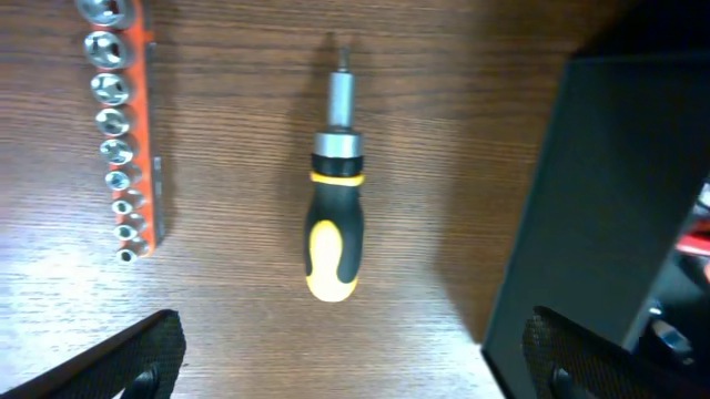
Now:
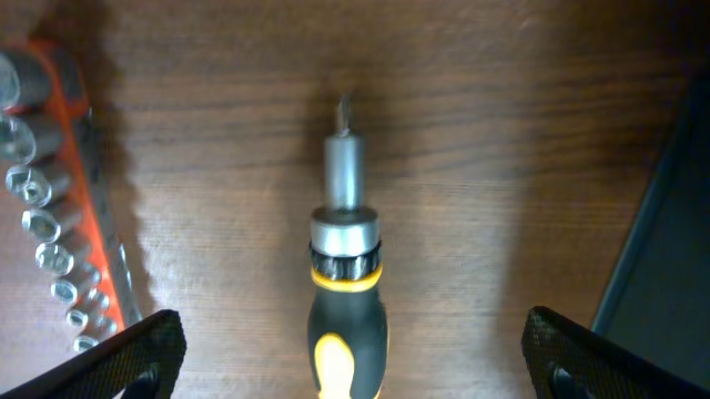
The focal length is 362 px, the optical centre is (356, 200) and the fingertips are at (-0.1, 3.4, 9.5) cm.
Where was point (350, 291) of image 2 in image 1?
[342, 185]
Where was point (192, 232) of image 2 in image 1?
[217, 149]
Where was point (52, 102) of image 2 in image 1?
[134, 28]
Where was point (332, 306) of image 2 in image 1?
[327, 198]
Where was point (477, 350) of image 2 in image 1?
[428, 263]
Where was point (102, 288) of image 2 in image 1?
[142, 187]
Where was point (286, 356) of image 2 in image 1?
[280, 264]
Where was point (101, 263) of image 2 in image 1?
[145, 165]
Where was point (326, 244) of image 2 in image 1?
[326, 149]
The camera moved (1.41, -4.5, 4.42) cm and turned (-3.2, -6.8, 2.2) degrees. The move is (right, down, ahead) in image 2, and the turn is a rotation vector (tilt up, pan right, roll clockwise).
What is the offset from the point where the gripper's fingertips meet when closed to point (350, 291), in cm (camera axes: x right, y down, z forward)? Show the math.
In image 1: (342, 185)
Lens distortion: small
With the camera's turn undone = (342, 185) rotated by (3.2, 6.8, -2.2) degrees = (384, 164)
Shift in y = 164 - 291 = -127 px
Pixels from centre = 164 - 200 = -36 px
Depth = (focal length × move down - pixels from centre × move ahead) / shift = (362 × (-4.5) - (-36) × 4.42) / (-127) = (-1629 - (-159.12)) / (-127) = -1469.88 / (-127) = 11.6 cm
Right of the camera = (x - centre x) × depth / focal length = (350 - 356) × 11.6 / 362 = -0.2 cm
Down from the camera = (y - centre y) × depth / focal length = (291 - 200) × 11.6 / 362 = 2.9 cm
Offset = (right, down, depth) - fingertips = (-0.2, 2.9, 11.6) - (-0.1, 3.4, 9.5) = (-0.1, -0.5, 2.1) cm
If I closed now, would that point be between the fingertips? no
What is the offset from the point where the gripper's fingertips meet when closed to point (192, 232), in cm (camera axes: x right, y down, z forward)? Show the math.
In image 1: (217, 149)
Lens distortion: small
With the camera's turn undone = (217, 149) rotated by (3.2, 6.8, -2.2) degrees = (261, 135)
Shift in y = 135 - 232 = -97 px
Pixels from centre = 135 - 200 = -65 px
Depth = (focal length × move down - pixels from centre × move ahead) / shift = (362 × (-4.5) - (-65) × 4.42) / (-97) = (-1629 - (-287.3)) / (-97) = -1341.7 / (-97) = 13.8 cm
Right of the camera = (x - centre x) × depth / focal length = (192 - 356) × 13.8 / 362 = -6.3 cm
Down from the camera = (y - centre y) × depth / focal length = (232 - 200) × 13.8 / 362 = 1.2 cm
Offset = (right, down, depth) - fingertips = (-6.3, 1.2, 13.8) - (-0.1, 3.4, 9.5) = (-6.2, -2.2, 4.3) cm
If I closed now, would that point be between the fingertips? no
